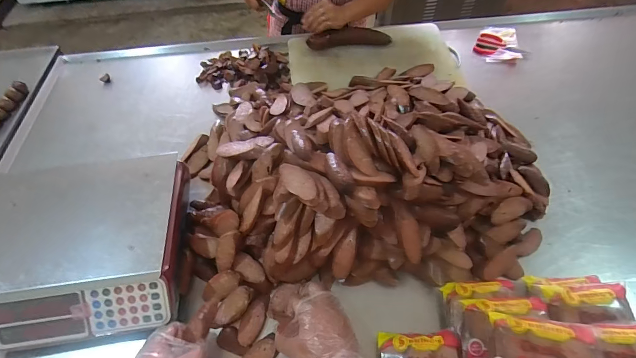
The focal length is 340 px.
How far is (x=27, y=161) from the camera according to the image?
0.78 metres

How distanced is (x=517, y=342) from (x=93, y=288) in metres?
0.64

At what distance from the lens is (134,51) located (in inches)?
40.72

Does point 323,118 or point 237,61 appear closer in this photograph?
point 323,118

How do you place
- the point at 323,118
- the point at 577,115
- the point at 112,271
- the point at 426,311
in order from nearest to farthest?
the point at 112,271, the point at 426,311, the point at 323,118, the point at 577,115

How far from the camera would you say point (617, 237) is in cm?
64.6

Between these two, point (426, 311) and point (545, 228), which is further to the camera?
point (545, 228)

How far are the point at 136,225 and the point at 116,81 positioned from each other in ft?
1.95

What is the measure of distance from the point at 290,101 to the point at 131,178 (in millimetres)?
358

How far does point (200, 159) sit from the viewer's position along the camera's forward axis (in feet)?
2.60

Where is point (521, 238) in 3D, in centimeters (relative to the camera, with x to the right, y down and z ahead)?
(38.3, 11.2, 63.8)

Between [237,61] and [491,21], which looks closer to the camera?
[237,61]

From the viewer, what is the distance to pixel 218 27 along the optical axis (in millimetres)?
2410

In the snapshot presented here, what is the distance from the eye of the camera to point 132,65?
1.02 metres

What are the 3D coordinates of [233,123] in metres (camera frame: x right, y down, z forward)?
(-0.190, -0.125, 0.763)

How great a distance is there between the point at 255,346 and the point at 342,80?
0.65 metres

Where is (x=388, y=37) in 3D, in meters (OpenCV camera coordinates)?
(0.197, -0.395, 0.947)

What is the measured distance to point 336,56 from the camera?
93.7 centimetres

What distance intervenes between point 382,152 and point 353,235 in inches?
5.88

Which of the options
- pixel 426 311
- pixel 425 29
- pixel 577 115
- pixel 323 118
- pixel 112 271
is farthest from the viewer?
pixel 425 29

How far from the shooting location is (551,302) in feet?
1.72

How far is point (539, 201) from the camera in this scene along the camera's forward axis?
2.128 feet

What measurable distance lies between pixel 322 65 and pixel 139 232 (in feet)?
2.02
